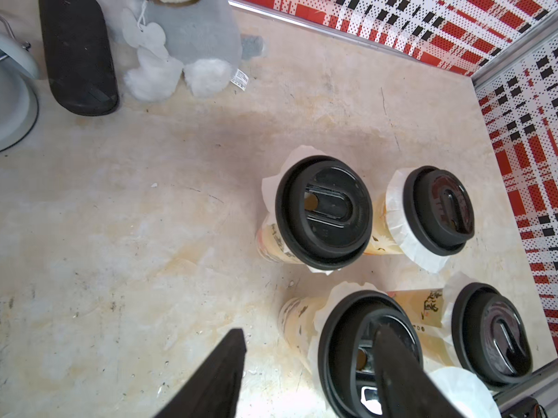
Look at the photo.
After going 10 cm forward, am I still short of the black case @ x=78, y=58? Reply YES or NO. YES
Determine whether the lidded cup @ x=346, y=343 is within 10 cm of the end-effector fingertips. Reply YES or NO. YES
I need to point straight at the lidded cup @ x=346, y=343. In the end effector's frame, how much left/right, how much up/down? Go 2.6 cm right and 6.2 cm down.
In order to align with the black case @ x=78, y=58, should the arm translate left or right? The black case @ x=78, y=58? left.
